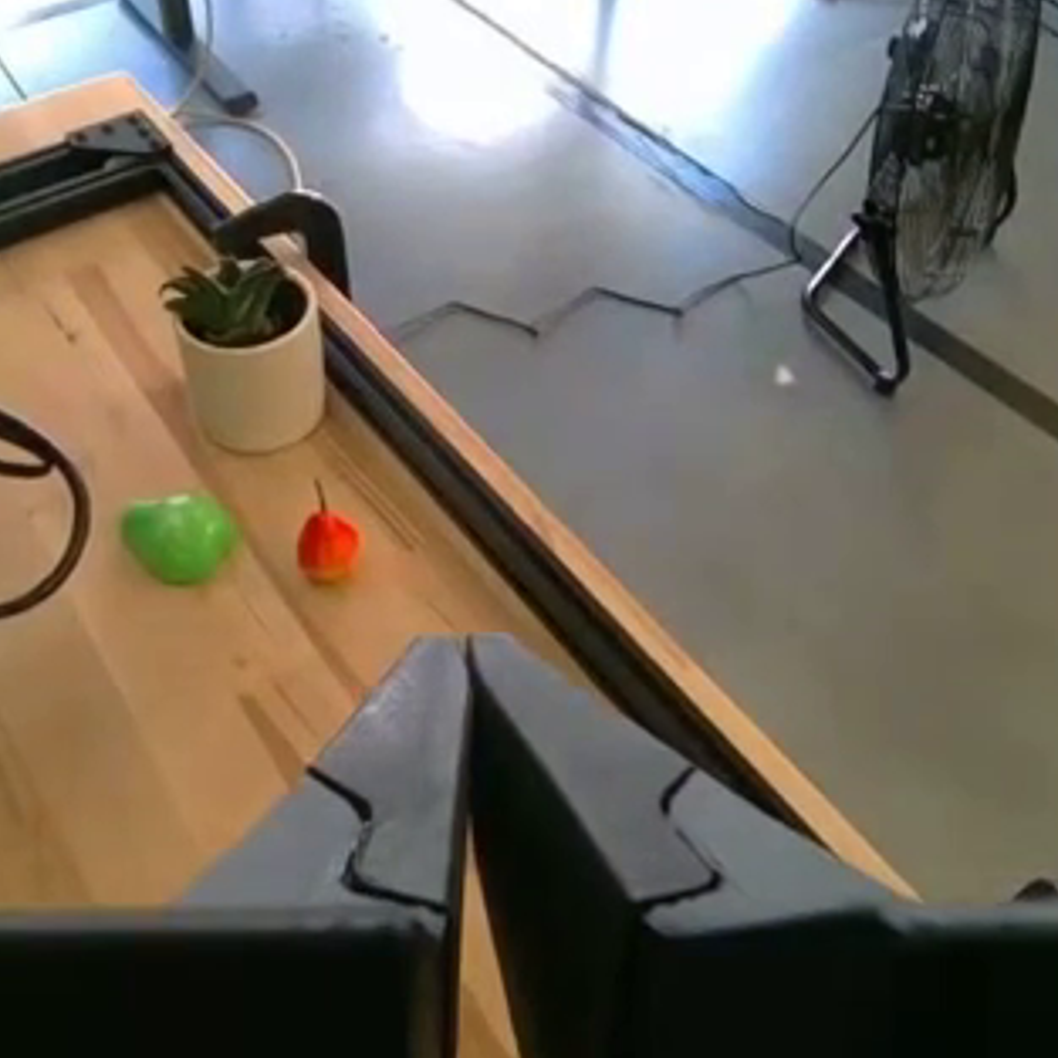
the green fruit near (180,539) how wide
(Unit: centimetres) Approximately 5.6 cm.
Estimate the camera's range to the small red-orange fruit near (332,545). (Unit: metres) 0.527 m from the camera.
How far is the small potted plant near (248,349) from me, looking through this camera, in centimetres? I'd say 54.9 cm.
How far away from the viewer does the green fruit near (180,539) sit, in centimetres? 53.8 cm.
